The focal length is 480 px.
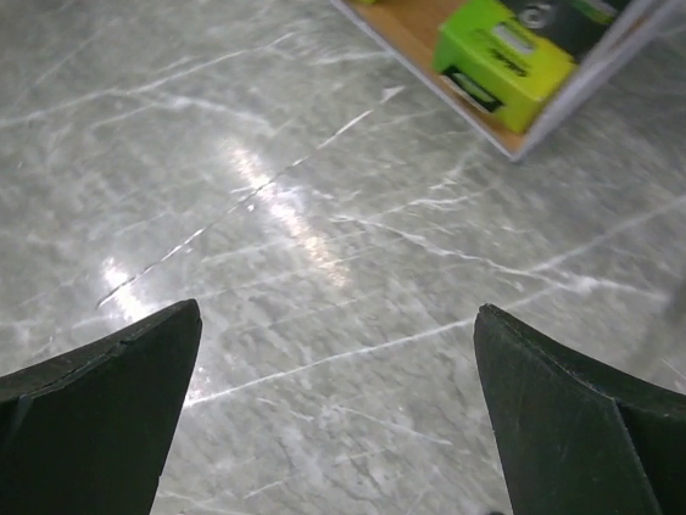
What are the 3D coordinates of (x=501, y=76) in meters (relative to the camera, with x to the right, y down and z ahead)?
(0.120, -0.137, 0.357)

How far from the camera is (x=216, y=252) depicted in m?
0.398

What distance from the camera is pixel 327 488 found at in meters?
0.355

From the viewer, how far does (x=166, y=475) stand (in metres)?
0.359

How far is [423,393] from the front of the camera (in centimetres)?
36.9

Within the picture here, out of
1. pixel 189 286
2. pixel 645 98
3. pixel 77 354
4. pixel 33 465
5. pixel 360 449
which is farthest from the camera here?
pixel 645 98

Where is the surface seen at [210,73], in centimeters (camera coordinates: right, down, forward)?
(-12.1, -16.8, 43.6)

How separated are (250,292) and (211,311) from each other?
0.034 m

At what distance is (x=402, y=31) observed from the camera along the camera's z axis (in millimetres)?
429

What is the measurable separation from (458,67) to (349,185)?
13.0 cm

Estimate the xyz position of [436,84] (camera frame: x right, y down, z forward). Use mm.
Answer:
(83, -154, 423)

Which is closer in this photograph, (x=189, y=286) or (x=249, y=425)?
(x=249, y=425)

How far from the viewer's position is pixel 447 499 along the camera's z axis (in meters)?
0.352

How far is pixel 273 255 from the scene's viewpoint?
396 mm

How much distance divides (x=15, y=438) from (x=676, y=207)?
1.549ft

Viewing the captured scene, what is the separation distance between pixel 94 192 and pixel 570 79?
1.306ft

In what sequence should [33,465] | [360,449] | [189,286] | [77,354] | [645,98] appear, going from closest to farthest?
[33,465] → [77,354] → [360,449] → [189,286] → [645,98]

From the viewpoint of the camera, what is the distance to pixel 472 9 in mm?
369

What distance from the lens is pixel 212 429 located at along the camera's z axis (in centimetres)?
36.6

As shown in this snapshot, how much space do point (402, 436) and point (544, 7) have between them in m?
0.350

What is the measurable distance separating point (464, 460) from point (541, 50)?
12.47 inches

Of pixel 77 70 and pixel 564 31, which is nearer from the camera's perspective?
pixel 564 31

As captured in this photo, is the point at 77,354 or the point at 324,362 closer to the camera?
the point at 77,354
